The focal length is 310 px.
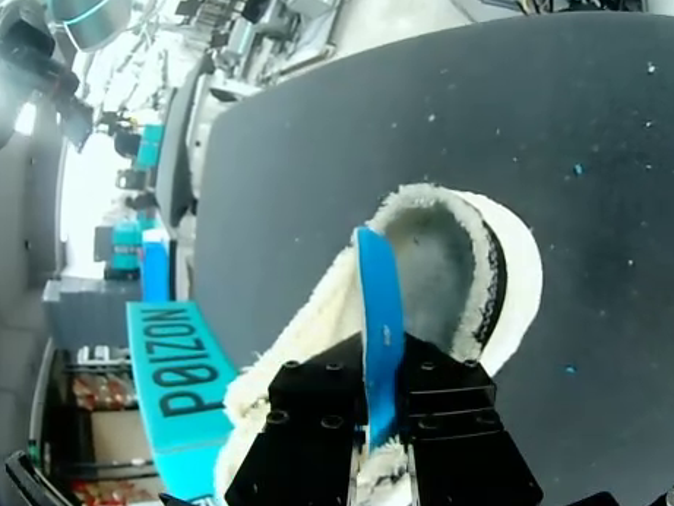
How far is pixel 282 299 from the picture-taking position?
0.960ft

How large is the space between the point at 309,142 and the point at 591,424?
28.2cm

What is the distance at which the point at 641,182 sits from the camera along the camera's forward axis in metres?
0.075

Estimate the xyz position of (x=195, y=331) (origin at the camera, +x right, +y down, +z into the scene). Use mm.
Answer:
(-260, 143, 507)

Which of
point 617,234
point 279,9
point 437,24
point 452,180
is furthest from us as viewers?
point 279,9

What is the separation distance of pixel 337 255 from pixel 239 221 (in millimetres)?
214

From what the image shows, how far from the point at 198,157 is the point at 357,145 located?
3.575ft

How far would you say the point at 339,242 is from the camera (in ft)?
0.729

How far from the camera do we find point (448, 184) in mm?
152

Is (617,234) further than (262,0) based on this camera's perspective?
No

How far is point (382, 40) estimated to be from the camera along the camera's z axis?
1.187 metres

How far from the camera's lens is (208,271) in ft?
1.711

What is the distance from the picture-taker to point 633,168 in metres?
0.077

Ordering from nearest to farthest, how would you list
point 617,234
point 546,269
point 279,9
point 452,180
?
1. point 617,234
2. point 546,269
3. point 452,180
4. point 279,9

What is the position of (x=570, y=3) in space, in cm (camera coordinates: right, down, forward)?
(60.5, -67.9, 44.0)

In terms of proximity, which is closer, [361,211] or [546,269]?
[546,269]

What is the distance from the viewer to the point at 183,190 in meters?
1.089

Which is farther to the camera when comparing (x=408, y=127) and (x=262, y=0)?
(x=262, y=0)

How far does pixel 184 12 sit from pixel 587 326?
13.582 ft

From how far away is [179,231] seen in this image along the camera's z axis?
1.179 m

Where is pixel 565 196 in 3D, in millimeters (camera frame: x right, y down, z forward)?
(96, -23, 103)

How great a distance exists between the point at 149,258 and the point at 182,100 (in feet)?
2.485

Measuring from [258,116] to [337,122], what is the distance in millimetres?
185
